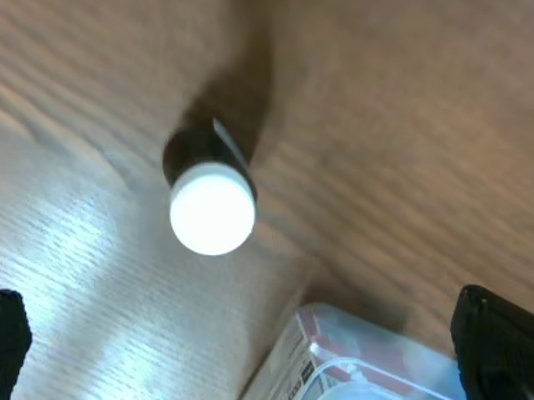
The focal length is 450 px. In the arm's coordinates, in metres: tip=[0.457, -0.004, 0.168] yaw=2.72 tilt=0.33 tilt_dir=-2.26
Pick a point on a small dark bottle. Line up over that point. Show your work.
Small dark bottle: at (221, 195)
Spot straight below the gripper: (211, 227)
Gap right in the picture ≈ 0.003 m
Gap up in the picture ≈ 0.011 m
Picture right, in the arm's axes = (cos(yaw), sin(yaw)) = (cos(2.72), sin(2.72)) = (-0.912, 0.409)
Picture up, in the arm's axes = (-sin(yaw), cos(yaw)) = (-0.409, -0.912)
Move = gap right × picture right + gap up × picture up = 0.003 × (-0.912, 0.409) + 0.011 × (-0.409, -0.912) = (-0.007, -0.009) m
Goal = tip + move = (0.457, -0.004) + (-0.007, -0.009) = (0.450, -0.013) m
Distance to move = √((-0.007)² + (-0.009)²) = 0.011 m
Lined up to begin with (within 0.02 m)? 0.011 < 0.02, so yes
